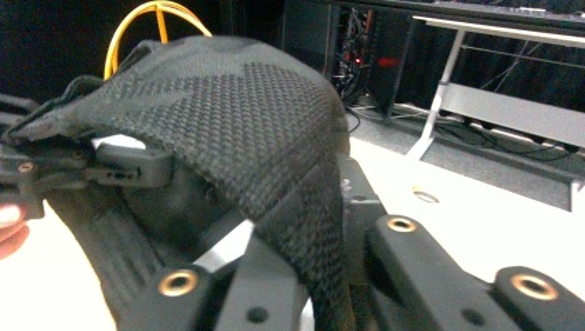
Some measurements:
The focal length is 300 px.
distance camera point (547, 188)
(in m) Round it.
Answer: 1.5 metres
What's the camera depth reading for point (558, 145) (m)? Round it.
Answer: 1.8 metres
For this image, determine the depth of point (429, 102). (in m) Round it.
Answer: 2.1 metres
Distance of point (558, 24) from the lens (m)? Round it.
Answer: 0.8 metres
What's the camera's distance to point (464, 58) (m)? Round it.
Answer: 1.7 metres
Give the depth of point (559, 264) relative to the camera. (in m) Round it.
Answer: 0.4 metres
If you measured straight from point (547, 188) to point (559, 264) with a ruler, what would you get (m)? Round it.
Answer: 1.5 metres
